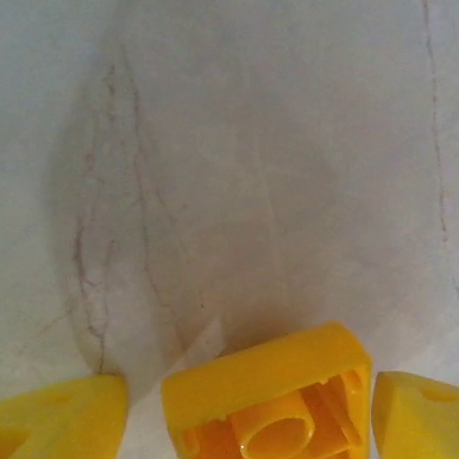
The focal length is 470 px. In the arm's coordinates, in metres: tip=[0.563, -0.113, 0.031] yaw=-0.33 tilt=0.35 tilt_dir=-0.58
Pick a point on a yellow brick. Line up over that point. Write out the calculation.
Yellow brick: at (270, 413)
Where the gripper would land: (244, 395)
Offset right in the image ≈ 0.001 m
Offset up in the image ≈ 0.009 m (measured parallel to the ground, though from here the point appears below the landing spot)
Image right, in the arm's axes = (cos(yaw), sin(yaw)) = (cos(-0.33), sin(-0.33)) = (0.946, -0.324)
Image up, in the arm's axes = (-sin(yaw), cos(yaw)) = (0.324, 0.946)
Move = offset right × image right + offset up × image up = 0.001 × (0.946, -0.324) + 0.009 × (0.324, 0.946) = (0.004, 0.008) m
Goal = tip + move = (0.563, -0.113) + (0.004, 0.008) = (0.567, -0.105) m
Length of the move = √(0.004² + 0.008²) = 0.009 m
Lined up to begin with (within 0.02 m)? 0.009 < 0.02, so yes
